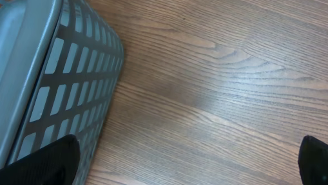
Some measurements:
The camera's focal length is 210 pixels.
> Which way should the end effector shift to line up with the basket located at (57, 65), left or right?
left
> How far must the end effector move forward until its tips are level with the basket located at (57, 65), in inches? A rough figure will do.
3 inches
